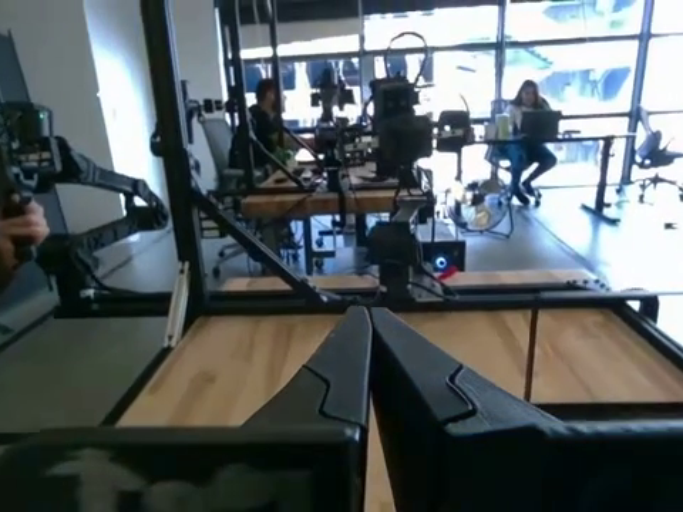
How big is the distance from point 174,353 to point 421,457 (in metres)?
0.720

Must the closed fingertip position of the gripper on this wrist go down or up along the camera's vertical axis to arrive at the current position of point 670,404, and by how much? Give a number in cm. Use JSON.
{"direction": "down", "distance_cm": 15.6}

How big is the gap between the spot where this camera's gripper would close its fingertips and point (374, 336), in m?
0.019

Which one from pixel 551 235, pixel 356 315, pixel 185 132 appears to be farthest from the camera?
pixel 551 235

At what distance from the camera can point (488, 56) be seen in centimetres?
418.0

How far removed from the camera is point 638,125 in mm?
4242

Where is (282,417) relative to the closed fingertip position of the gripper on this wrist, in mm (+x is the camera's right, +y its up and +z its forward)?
(-16, -3, -49)

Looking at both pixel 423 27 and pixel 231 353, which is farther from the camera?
pixel 423 27

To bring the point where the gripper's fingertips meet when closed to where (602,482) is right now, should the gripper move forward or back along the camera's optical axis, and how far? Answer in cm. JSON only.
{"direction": "back", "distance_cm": 7.3}

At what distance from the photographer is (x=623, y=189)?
4.392 metres

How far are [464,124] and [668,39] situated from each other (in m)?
4.639

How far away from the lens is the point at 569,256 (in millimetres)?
3284

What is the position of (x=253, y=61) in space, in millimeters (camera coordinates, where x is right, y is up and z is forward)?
(-758, 1682, 3984)

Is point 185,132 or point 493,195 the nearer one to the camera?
point 185,132

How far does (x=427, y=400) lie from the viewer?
0.215ft

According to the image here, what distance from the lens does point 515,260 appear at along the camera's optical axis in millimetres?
3245

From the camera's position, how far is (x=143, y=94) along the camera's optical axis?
384.8 cm

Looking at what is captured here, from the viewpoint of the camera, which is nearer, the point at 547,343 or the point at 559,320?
the point at 547,343

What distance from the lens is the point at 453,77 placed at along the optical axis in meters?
4.246

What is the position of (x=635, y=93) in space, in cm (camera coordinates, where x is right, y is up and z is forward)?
(265.4, 147.3, 418.6)

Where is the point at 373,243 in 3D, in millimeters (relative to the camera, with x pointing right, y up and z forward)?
(55, 21, 799)

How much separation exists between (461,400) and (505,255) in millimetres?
3483

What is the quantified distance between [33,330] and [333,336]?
312.4 cm

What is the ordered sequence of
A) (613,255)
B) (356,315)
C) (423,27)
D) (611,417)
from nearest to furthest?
1. (356,315)
2. (611,417)
3. (613,255)
4. (423,27)

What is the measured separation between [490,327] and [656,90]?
4.574 meters

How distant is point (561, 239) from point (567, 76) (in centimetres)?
158.4

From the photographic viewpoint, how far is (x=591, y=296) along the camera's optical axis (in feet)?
2.626
